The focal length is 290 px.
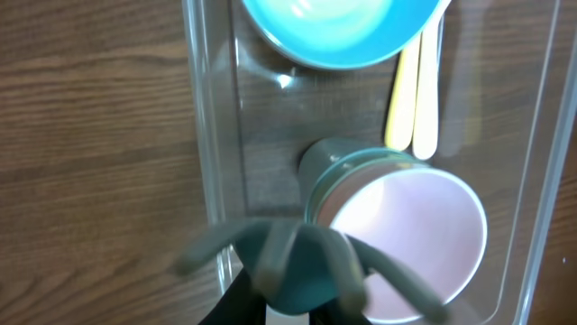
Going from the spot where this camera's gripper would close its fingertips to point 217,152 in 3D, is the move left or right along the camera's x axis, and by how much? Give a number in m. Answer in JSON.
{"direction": "left", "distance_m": 0.056}

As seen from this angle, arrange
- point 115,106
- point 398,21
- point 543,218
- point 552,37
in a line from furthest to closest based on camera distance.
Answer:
1. point 543,218
2. point 552,37
3. point 115,106
4. point 398,21

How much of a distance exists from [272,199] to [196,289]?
10.8cm

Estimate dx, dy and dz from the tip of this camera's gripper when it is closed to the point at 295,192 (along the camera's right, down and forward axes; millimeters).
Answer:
(6, -9, 152)

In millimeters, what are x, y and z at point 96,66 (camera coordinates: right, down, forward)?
(-136, -68, 205)

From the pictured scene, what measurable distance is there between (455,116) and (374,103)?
0.241ft

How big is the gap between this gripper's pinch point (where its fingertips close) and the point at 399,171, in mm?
61

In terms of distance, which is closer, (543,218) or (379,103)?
(379,103)

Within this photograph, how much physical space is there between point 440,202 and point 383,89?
0.118 metres

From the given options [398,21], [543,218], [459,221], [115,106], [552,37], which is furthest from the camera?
[543,218]

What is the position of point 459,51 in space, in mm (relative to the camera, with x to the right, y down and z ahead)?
(135, -89, 231)

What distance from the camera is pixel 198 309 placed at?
0.876ft

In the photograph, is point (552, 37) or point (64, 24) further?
point (552, 37)

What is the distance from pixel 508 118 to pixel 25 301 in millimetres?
441

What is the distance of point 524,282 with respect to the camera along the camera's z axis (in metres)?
0.304

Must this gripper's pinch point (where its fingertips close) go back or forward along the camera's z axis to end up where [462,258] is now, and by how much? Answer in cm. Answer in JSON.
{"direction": "forward", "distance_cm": 4.4}

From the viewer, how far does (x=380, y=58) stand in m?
0.165

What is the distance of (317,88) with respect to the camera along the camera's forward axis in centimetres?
22.7

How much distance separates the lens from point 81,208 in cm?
23.0

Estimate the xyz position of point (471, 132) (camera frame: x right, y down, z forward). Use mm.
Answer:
(158, -27, 251)

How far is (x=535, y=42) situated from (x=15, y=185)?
42.5cm

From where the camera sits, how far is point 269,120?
0.229 meters

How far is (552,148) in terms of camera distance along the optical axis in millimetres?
265

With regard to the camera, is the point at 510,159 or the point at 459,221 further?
the point at 510,159

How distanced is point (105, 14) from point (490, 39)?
0.946 feet

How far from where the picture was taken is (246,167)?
237 mm

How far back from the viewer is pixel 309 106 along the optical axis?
230 millimetres
